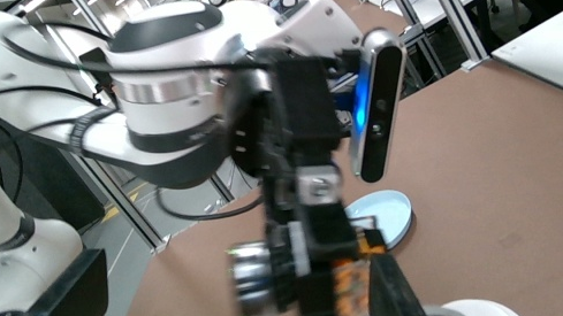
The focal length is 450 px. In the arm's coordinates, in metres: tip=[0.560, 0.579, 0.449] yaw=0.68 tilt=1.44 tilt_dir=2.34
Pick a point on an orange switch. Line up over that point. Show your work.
Orange switch: at (350, 280)
Where the gripper would land: below the picture
Error right in the picture ≈ 0.007 m
Error up in the picture ≈ 0.090 m
Picture right, in the arm's axes = (cos(yaw), sin(yaw)) = (cos(0.68), sin(0.68)) = (0.778, 0.629)
Picture up, in the arm's axes = (-sin(yaw), cos(yaw)) = (-0.629, 0.778)
Move = error right * picture right + error up * picture up = 0.007 * (0.778, 0.629) + 0.090 * (-0.629, 0.778) = (-0.051, 0.074) m
New position = tip + move = (0.560, 0.579) + (-0.051, 0.074) = (0.509, 0.653) m
Length of the move = sqrt((-0.051)^2 + 0.074^2) = 0.090 m
Lined up already (within 0.02 m)? 0.090 >= 0.02, so no
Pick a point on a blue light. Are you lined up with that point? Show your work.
Blue light: at (362, 107)
Where the gripper would land: below the picture
Error right in the picture ≈ 0.069 m
Error up in the picture ≈ 0.181 m
Picture right, in the arm's axes = (cos(yaw), sin(yaw)) = (cos(0.68), sin(0.68)) = (0.778, 0.629)
Picture up, in the arm's axes = (-sin(yaw), cos(yaw)) = (-0.629, 0.778)
Move = error right * picture right + error up * picture up = 0.069 * (0.778, 0.629) + 0.181 * (-0.629, 0.778) = (-0.060, 0.184) m
New position = tip + move = (0.560, 0.579) + (-0.060, 0.184) = (0.500, 0.763) m
Length of the move = sqrt((-0.060)^2 + 0.184^2) = 0.194 m
Lined up (within 0.02 m)? 0.194 >= 0.02, so no
